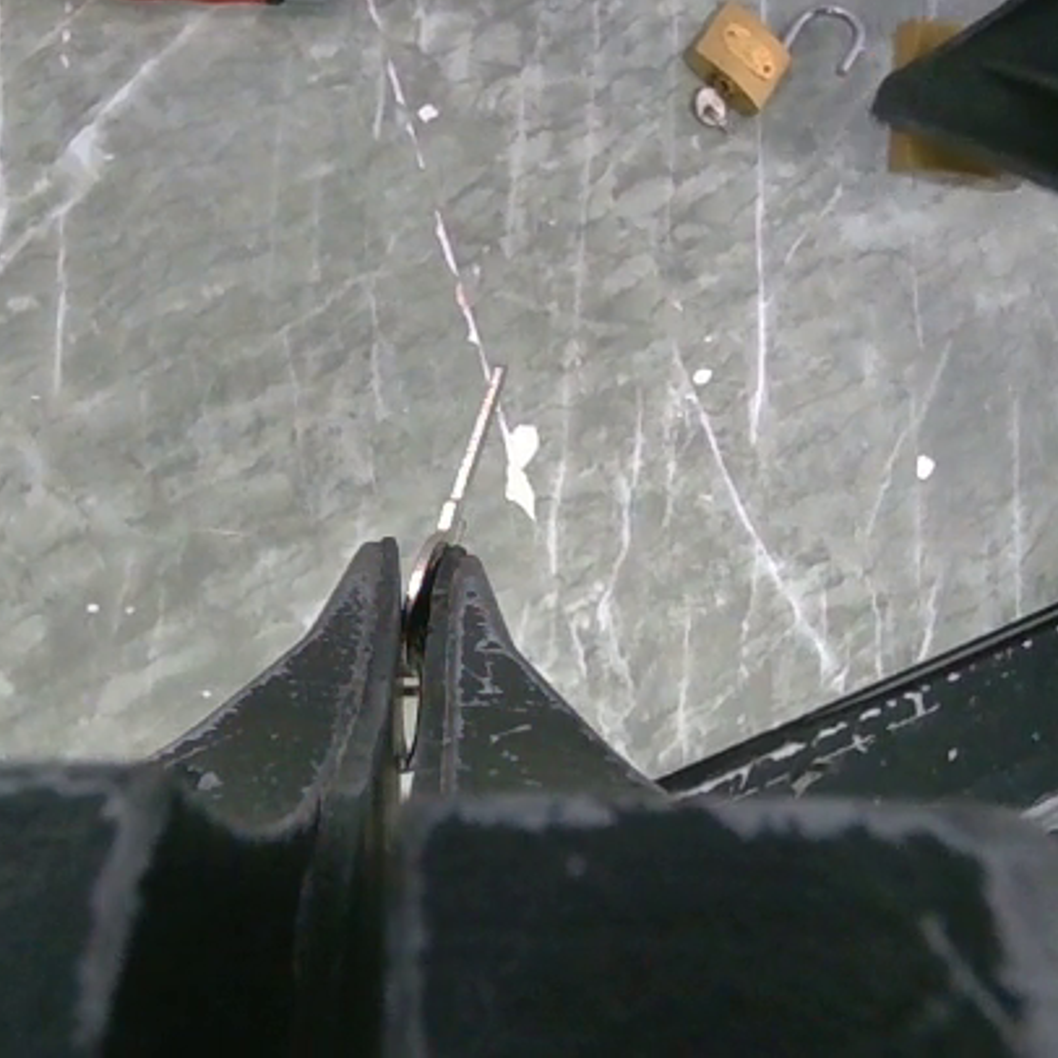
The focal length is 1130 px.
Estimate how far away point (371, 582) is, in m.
0.127
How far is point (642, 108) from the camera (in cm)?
44.1
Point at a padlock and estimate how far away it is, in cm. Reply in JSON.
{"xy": [736, 56], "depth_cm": 44.5}
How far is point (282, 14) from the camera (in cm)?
39.9
